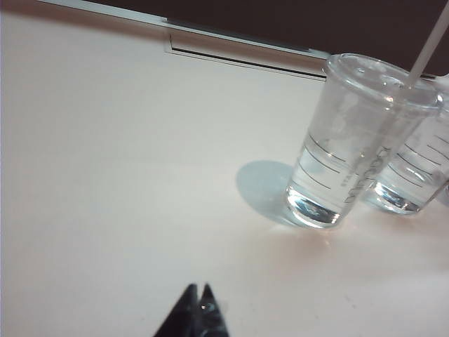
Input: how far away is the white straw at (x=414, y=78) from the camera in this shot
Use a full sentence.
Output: The camera sees the white straw at (x=414, y=78) at a depth of 23.3 centimeters.
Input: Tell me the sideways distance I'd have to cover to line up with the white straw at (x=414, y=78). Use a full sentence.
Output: I need to move sideways to line up with the white straw at (x=414, y=78), and the move is 14.1 centimeters right.
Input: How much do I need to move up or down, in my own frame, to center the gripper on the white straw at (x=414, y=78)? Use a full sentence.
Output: The TCP, moving up or down in the tool frame to center on the white straw at (x=414, y=78), needs to go 2.4 centimeters up.
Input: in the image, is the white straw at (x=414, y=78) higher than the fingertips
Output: Yes.
